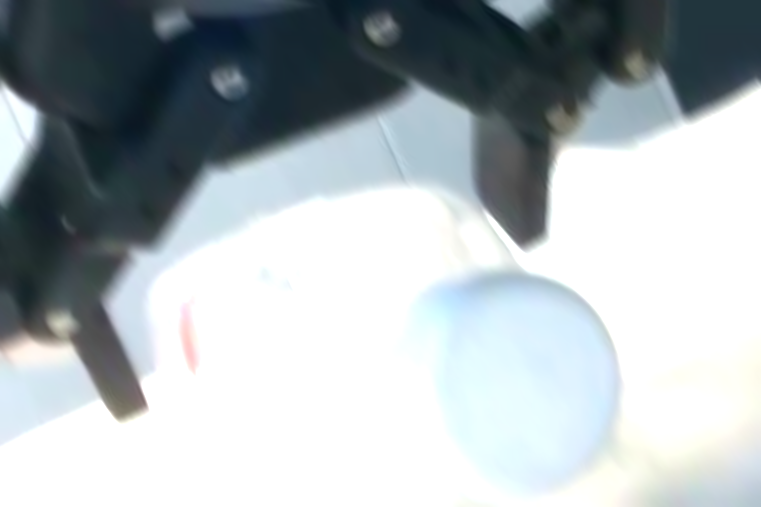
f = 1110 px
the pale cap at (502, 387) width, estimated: 3.5 centimeters
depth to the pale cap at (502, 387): 15.2 centimeters
